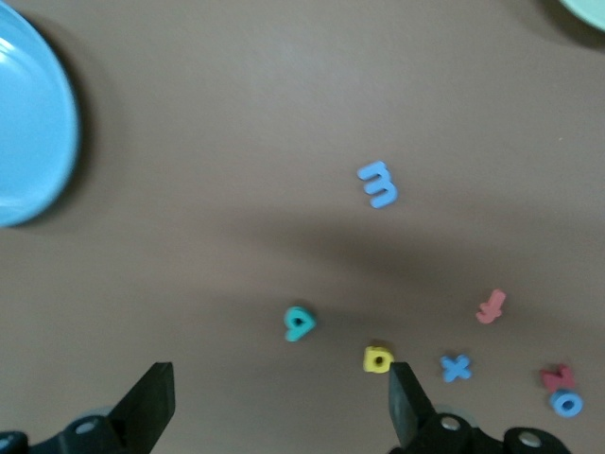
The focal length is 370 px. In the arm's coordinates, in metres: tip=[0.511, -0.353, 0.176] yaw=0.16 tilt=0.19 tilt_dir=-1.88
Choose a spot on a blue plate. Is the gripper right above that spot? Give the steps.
Blue plate: at (39, 115)
Where the gripper would land: (310, 248)
Error right in the picture ≈ -0.243 m
Error up in the picture ≈ 0.123 m
Picture right, in the arm's axes = (cos(yaw), sin(yaw)) = (cos(0.16), sin(0.16)) = (0.987, 0.159)
Picture up, in the arm's axes = (-sin(yaw), cos(yaw)) = (-0.159, 0.987)
Move = error right · picture right + error up · picture up = -0.243 · (0.987, 0.159) + 0.123 · (-0.159, 0.987) = (-0.259, 0.083) m
Goal = tip + move = (0.511, -0.353) + (-0.259, 0.083) = (0.252, -0.270) m
Length of the move = √((-0.259)² + 0.083²) = 0.272 m
Lined up (within 0.02 m)? 0.272 ≥ 0.02, so no
